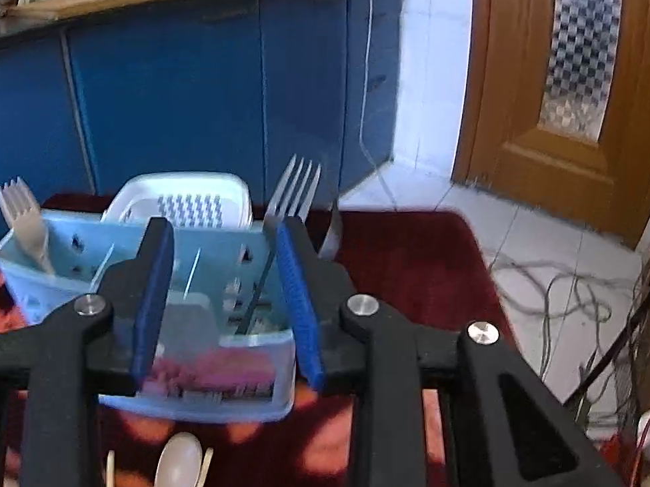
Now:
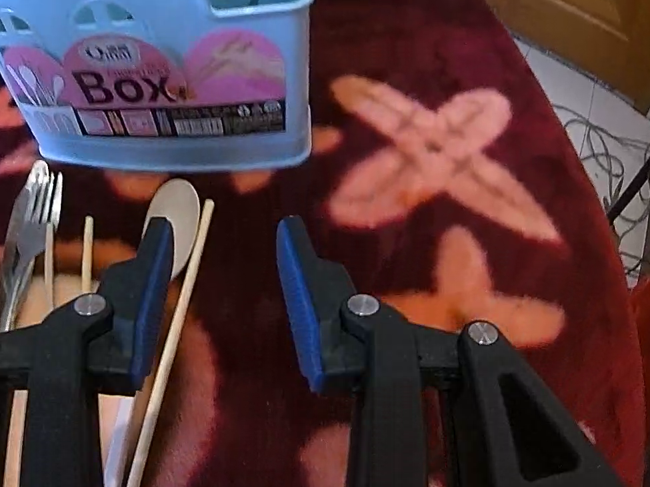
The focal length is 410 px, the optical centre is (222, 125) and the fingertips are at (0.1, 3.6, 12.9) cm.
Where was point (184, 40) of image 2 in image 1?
[195, 353]
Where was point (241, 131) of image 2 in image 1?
[236, 397]
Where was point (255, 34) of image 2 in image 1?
[252, 353]
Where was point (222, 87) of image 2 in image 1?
[223, 378]
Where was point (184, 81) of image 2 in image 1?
[193, 374]
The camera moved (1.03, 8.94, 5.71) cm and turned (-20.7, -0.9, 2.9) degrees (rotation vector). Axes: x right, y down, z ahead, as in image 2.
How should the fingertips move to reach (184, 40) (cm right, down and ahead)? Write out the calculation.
Same point in image 1: (195, 353)
Lens distortion: too large to triangulate
Depth: about 18.8 cm
Right of the camera = (x - centre x) * depth / focal length = (184 - 222) * 18.8 / 410 = -1.7 cm
Down from the camera = (y - centre y) * depth / focal length = (40 - 125) * 18.8 / 410 = -3.9 cm
Offset = (right, down, depth) - fingertips = (-1.7, -3.9, 18.8) - (0.1, 3.6, 12.9) = (-1.8, -7.5, 5.9) cm
Between the fingers? no
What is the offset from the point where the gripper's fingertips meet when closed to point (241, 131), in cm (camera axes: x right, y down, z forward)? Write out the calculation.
Same point in image 1: (236, 397)
Lens distortion: too large to triangulate
Depth: about 22.8 cm
Right of the camera = (x - centre x) * depth / focal length = (241 - 222) * 22.8 / 410 = 1.1 cm
Down from the camera = (y - centre y) * depth / focal length = (131 - 125) * 22.8 / 410 = 0.3 cm
Offset = (right, down, depth) - fingertips = (1.1, 0.3, 22.8) - (0.1, 3.6, 12.9) = (1.0, -3.3, 9.9) cm
Between the fingers? no
